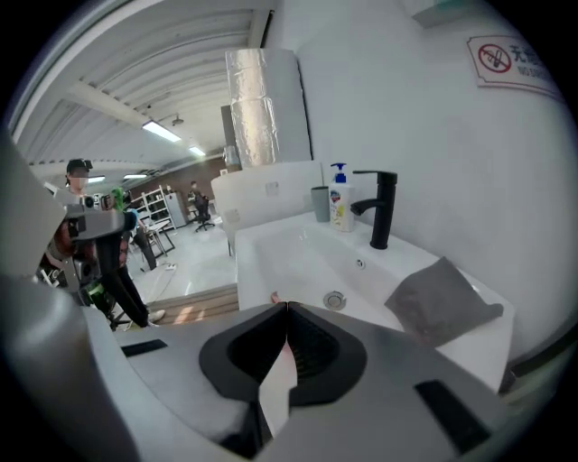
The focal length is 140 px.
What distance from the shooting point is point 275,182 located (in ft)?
1.93

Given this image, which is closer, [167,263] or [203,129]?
[167,263]

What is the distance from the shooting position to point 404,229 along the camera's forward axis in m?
0.32

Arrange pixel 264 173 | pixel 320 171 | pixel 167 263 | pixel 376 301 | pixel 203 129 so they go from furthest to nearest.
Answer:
pixel 203 129 > pixel 167 263 > pixel 320 171 > pixel 264 173 > pixel 376 301

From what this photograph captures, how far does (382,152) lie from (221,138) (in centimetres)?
511.6

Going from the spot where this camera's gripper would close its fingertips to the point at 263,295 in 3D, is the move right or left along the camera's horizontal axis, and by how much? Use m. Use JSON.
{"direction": "left", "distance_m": 0.040}

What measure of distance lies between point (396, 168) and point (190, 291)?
2.31 metres

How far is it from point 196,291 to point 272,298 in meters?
1.91

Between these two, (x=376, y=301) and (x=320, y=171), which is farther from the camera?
(x=320, y=171)

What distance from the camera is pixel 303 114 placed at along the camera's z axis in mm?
574

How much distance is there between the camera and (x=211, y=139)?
11.668 feet

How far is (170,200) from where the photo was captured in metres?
4.02

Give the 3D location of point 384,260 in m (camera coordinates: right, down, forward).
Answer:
(0.219, 0.064, 0.273)

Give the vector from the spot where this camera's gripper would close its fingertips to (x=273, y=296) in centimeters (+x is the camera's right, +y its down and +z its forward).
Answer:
(-2.2, 6.5, 13.2)

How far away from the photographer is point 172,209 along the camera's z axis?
13.615ft

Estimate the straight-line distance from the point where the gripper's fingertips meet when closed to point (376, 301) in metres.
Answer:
0.29

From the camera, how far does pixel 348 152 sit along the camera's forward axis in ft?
1.45

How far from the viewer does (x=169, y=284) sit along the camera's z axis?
167.7 centimetres

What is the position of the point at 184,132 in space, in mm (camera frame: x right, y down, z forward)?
(-2662, -2575, 2485)

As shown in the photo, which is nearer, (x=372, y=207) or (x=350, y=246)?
(x=372, y=207)

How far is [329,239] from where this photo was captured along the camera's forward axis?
424 millimetres

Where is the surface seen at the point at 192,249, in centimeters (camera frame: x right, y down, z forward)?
(-226.0, 39.4, 280.3)

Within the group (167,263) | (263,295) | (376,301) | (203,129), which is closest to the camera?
(263,295)

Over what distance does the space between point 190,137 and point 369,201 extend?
4769mm

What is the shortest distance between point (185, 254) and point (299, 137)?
326.8 centimetres

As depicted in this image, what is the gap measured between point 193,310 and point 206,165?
4961mm

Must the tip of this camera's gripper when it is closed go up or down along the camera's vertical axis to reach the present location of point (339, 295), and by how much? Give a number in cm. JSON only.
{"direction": "down", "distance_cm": 12.3}
